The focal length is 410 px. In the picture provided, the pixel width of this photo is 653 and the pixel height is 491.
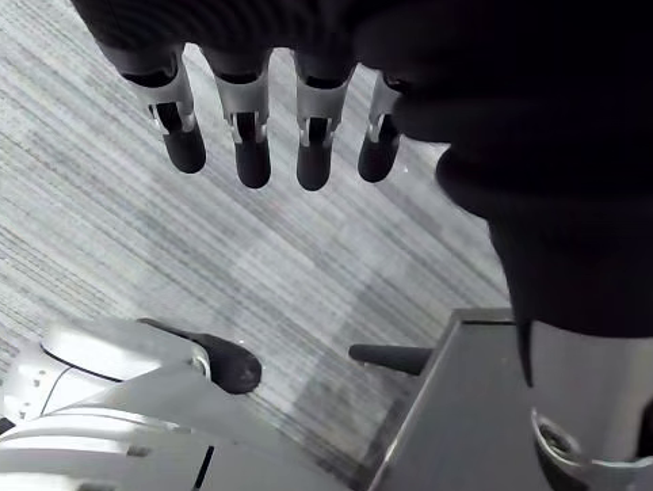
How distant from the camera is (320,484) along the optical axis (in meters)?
0.171

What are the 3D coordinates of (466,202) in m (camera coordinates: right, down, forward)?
(0.023, -0.007, 0.067)

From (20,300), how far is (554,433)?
58.5 cm

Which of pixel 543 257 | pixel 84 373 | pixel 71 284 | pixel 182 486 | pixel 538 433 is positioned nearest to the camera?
pixel 543 257

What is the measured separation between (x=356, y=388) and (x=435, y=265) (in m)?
0.240

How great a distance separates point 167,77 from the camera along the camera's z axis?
0.406ft

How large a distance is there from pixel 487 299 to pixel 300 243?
14.16 inches

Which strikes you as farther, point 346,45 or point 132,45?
point 132,45

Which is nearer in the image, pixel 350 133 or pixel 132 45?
pixel 132 45

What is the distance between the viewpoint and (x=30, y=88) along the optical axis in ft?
1.660

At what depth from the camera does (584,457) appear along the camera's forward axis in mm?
72

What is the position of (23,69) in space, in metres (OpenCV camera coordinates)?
(-0.371, -0.215, 0.504)

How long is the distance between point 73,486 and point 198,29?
0.431 feet

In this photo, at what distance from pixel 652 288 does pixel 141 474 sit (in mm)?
149

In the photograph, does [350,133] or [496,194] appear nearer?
[496,194]

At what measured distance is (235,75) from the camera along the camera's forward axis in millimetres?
124

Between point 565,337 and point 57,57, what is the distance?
0.639 m

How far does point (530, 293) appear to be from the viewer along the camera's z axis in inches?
2.54

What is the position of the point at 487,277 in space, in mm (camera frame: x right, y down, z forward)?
(288, 57, 730)

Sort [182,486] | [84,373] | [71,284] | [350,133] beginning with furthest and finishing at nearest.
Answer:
[350,133]
[71,284]
[84,373]
[182,486]

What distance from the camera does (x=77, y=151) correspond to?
20.49 inches

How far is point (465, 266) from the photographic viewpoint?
2.341 feet

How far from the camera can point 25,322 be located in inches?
19.49
